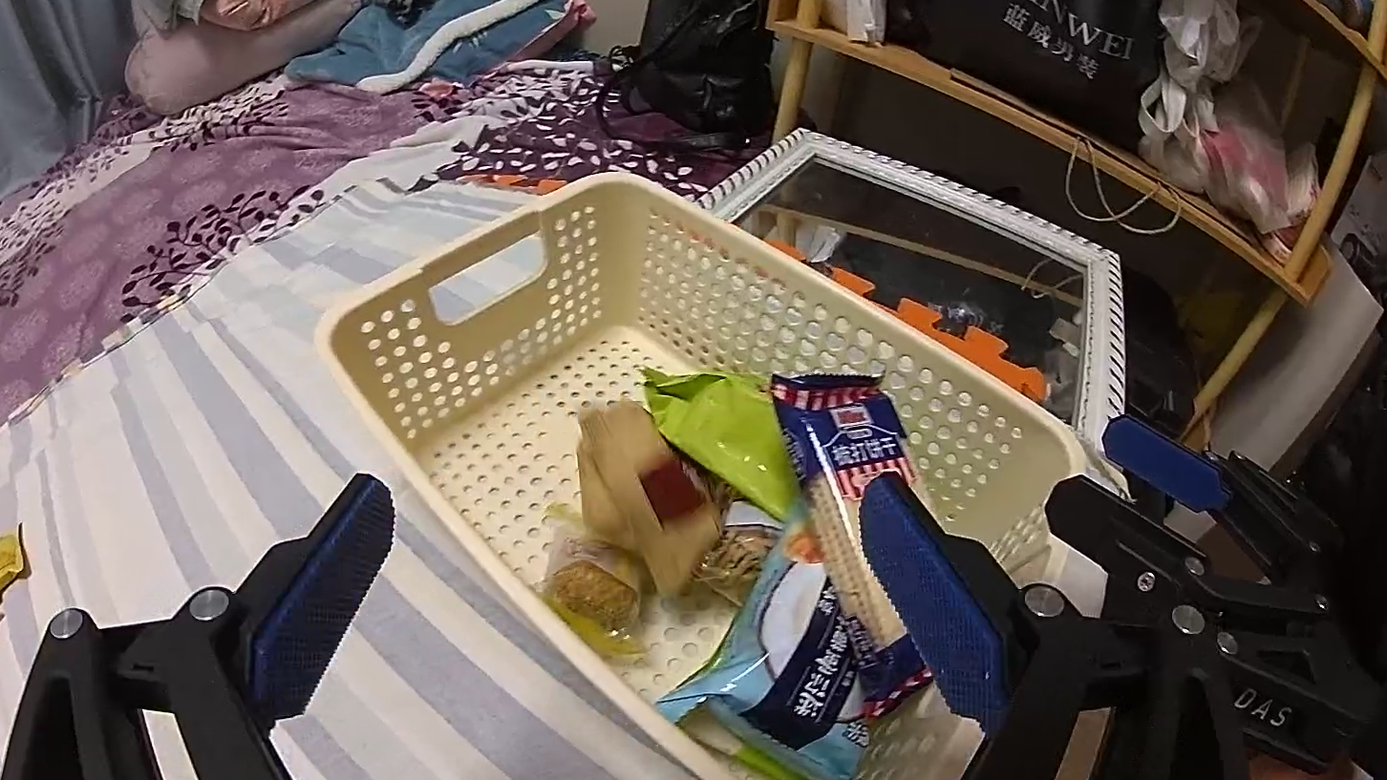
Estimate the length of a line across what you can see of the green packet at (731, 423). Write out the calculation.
Physical size ≈ 4.3 cm
Edge pixels: (701, 465), (762, 383)
Size in pixels = √((762 - 701)² + (465 - 383)²) = 102 px
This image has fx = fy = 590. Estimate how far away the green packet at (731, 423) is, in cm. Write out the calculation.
Depth = focal length · physical size / size in pixels = 590 · 4.3 / 102 = 24.9 cm
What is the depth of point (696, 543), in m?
0.215
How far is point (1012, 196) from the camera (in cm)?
78.3
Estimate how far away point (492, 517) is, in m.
0.280
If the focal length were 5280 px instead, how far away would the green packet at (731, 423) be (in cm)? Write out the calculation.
Depth = focal length · physical size / size in pixels = 5280 · 4.3 / 102 = 222.6 cm
